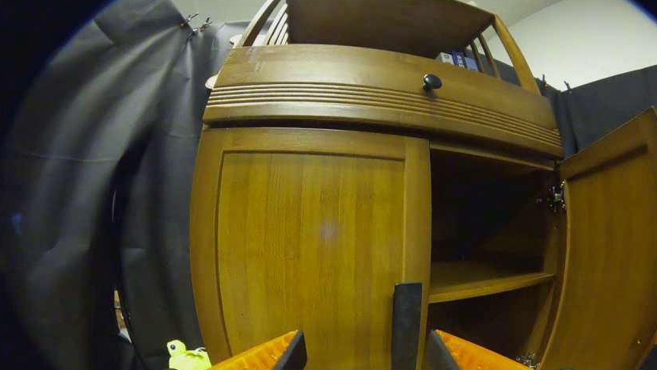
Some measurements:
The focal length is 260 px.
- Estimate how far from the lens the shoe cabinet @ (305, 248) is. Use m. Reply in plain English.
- The distance from the camera to the shoe cabinet @ (305, 248) is 0.253 metres.
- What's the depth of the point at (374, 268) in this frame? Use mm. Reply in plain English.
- The point at (374, 268) appears at a camera distance of 253 millimetres.
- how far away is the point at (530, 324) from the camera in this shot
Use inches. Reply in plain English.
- In camera coordinates, the point at (530, 324) has a depth of 11.6 inches.
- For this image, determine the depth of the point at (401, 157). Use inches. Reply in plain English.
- The point at (401, 157) has a depth from the camera of 11.0 inches.
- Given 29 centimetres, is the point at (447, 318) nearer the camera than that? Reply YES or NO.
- NO
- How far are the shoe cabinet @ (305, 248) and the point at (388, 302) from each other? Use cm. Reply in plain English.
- The shoe cabinet @ (305, 248) and the point at (388, 302) sit about 11.4 centimetres from each other.
